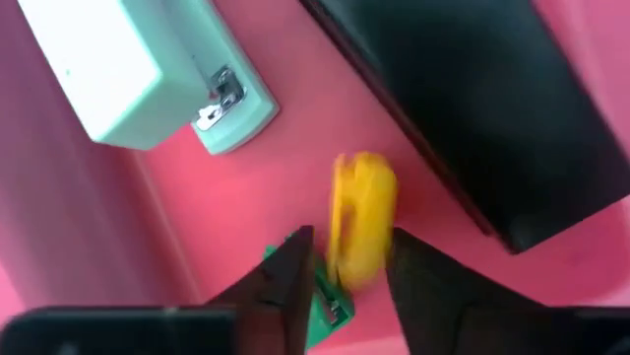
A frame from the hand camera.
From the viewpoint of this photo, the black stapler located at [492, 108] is 5.9 cm away.
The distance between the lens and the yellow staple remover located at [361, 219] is 9.3 cm.
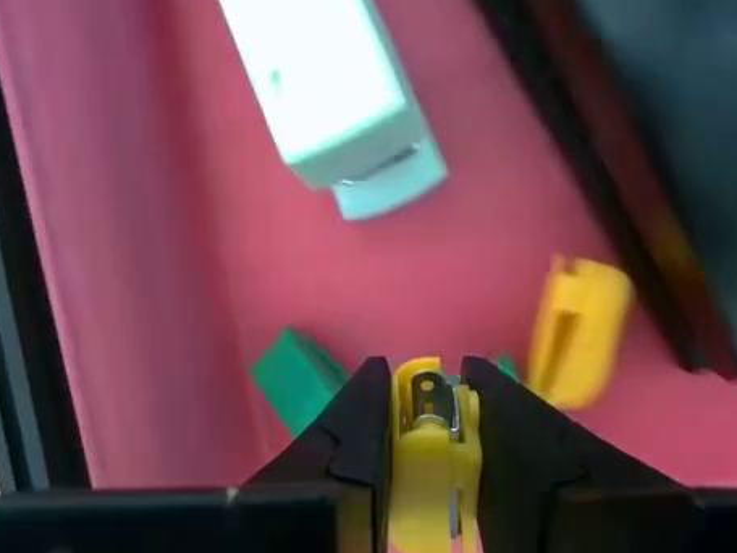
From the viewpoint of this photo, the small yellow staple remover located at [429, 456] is 8.0 cm away.
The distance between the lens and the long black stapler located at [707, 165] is 9.7 cm.
